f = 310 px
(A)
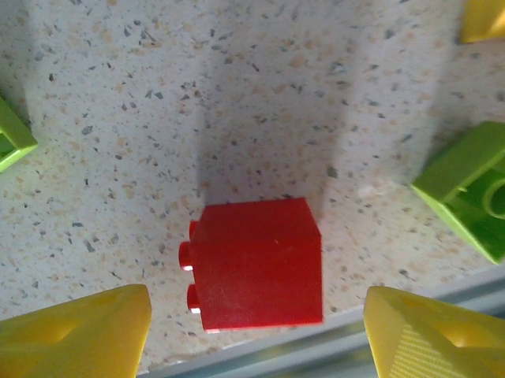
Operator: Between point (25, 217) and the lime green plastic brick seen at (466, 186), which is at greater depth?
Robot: point (25, 217)
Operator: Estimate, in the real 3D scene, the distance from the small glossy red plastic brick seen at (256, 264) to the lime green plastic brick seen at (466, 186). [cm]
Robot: 6.6cm
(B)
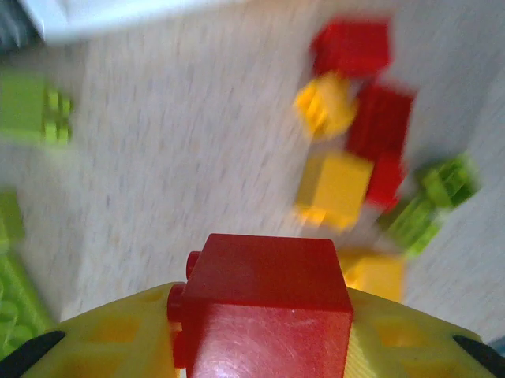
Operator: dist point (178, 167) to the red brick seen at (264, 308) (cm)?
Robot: 14.5cm
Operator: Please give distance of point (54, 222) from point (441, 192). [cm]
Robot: 25.3cm
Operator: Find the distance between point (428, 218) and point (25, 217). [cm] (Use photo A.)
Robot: 15.7cm
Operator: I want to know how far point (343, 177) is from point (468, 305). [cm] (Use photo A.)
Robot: 8.3cm
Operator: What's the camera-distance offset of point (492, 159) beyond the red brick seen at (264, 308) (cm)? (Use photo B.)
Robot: 17.8cm
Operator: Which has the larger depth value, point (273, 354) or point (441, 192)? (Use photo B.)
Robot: point (441, 192)
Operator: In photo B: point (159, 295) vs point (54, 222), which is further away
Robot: point (54, 222)
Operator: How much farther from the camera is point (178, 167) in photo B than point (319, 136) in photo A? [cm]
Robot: 8.8cm
